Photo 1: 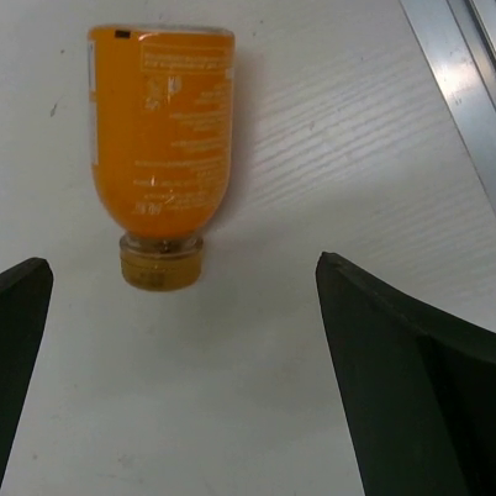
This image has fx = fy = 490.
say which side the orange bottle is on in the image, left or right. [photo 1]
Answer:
left
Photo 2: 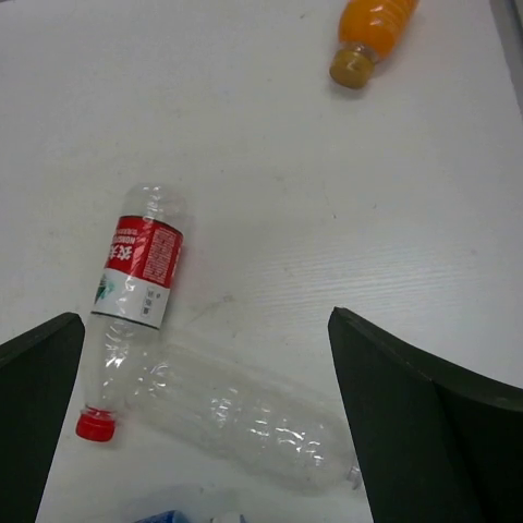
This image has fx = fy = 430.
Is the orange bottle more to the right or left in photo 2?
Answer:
right
